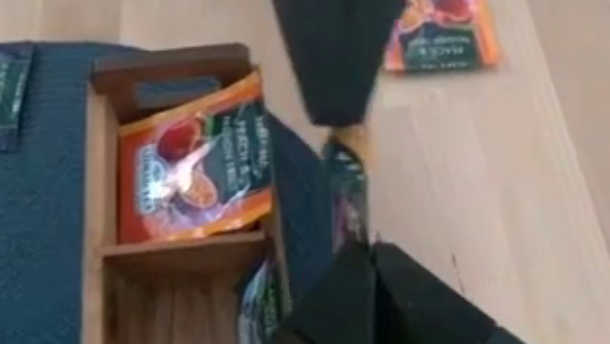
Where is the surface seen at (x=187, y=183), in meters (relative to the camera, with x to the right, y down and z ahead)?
(-0.048, 0.005, 0.261)

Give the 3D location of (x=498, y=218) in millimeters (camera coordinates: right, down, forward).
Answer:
(95, 23, 310)

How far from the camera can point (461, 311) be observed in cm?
7.9

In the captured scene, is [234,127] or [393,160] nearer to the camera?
[234,127]

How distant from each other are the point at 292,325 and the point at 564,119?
29.7 centimetres

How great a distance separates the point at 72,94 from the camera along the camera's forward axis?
1.112 feet

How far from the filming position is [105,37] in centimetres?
35.7

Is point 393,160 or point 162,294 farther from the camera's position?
point 393,160

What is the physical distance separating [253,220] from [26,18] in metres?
0.211

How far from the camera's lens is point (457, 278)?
0.973 feet

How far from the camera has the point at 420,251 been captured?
0.992ft

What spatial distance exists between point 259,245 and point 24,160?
0.146 metres

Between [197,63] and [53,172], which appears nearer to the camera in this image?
[197,63]

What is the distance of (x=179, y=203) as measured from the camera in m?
0.260

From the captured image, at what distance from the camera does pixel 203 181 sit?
0.259 m

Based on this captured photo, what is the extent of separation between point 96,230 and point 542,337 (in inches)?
7.91

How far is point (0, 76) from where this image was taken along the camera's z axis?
0.341 m

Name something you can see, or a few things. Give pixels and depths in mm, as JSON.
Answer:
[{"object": "orange sachet", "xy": [189, 168], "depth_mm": 262}]
